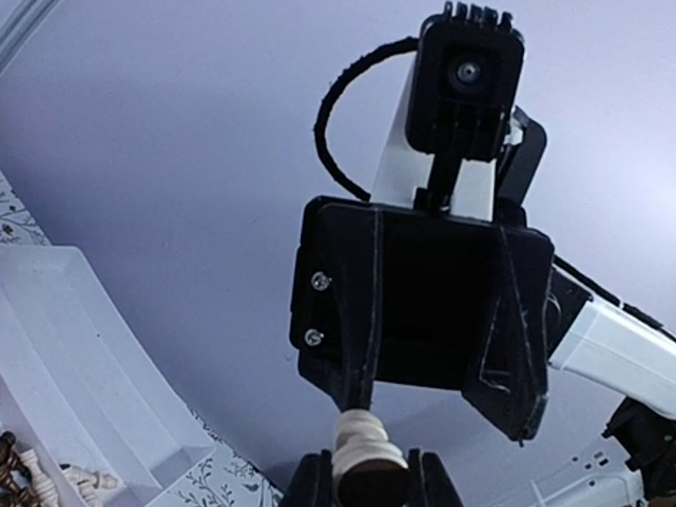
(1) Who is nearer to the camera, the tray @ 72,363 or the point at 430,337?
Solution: The point at 430,337.
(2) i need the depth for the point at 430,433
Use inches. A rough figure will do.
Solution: 23 in.
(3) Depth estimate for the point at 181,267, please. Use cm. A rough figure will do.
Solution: 57 cm.
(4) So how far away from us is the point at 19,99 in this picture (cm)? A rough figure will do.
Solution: 55 cm.
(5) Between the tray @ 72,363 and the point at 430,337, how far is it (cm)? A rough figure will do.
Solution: 38 cm.
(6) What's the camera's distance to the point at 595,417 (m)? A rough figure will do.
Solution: 0.58 m.
